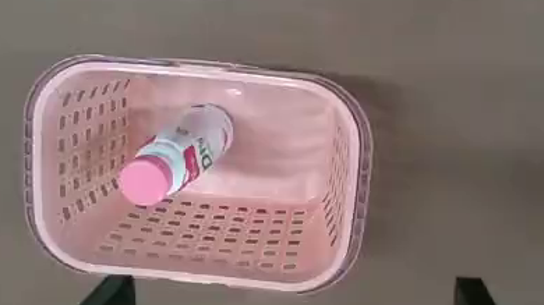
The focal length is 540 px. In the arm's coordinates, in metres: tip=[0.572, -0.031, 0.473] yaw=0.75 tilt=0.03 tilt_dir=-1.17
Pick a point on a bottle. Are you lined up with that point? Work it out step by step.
Bottle: at (183, 151)
Going straight down, the gripper lands at: (331, 90)
Gap right in the image: about -0.127 m
Gap up in the image: about -0.034 m
Image right, in the arm's axes = (cos(yaw), sin(yaw)) = (cos(0.75), sin(0.75)) = (0.732, 0.682)
Image up, in the arm's axes = (-sin(yaw), cos(yaw)) = (-0.682, 0.732)
Move = gap right * image right + gap up * image up = -0.127 * (0.732, 0.682) + (-0.034) * (-0.682, 0.732) = (-0.070, -0.112) m
Target = tip + move = (0.572, -0.031) + (-0.070, -0.112) = (0.502, -0.143) m
Distance to move = sqrt((-0.070)^2 + (-0.112)^2) = 0.132 m
Lined up (within 0.02 m)? 0.132 >= 0.02, so no
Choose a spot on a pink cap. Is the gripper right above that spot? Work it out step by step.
Pink cap: at (147, 178)
Going straight down, the gripper lands at: (331, 90)
Gap right in the image: about -0.144 m
Gap up in the image: about -0.046 m
Image right, in the arm's axes = (cos(yaw), sin(yaw)) = (cos(0.75), sin(0.75)) = (0.732, 0.682)
Image up, in the arm's axes = (-sin(yaw), cos(yaw)) = (-0.682, 0.732)
Move = gap right * image right + gap up * image up = -0.144 * (0.732, 0.682) + (-0.046) * (-0.682, 0.732) = (-0.074, -0.132) m
Target = tip + move = (0.572, -0.031) + (-0.074, -0.132) = (0.498, -0.163) m
Distance to move = sqrt((-0.074)^2 + (-0.132)^2) = 0.151 m
Lined up (within 0.02 m)? 0.151 >= 0.02, so no
